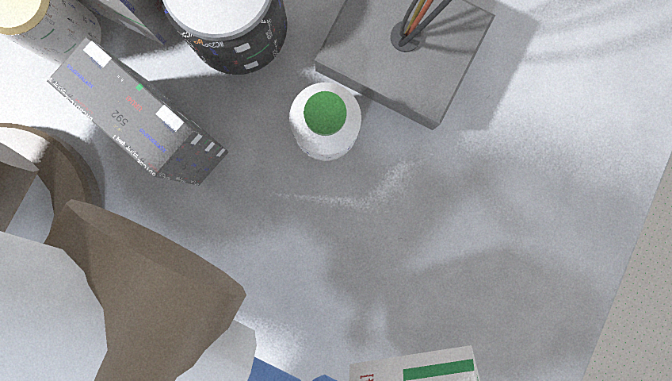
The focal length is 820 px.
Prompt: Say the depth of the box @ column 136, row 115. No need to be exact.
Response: Approx. 51 centimeters

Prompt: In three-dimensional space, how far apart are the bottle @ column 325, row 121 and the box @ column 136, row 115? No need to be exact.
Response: Approx. 13 centimeters

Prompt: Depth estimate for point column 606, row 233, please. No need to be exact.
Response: Approx. 68 centimeters

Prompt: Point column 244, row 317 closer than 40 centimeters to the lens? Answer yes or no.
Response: No

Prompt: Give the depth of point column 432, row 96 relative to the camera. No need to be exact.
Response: Approx. 63 centimeters

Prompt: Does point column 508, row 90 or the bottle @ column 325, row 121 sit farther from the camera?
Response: Point column 508, row 90

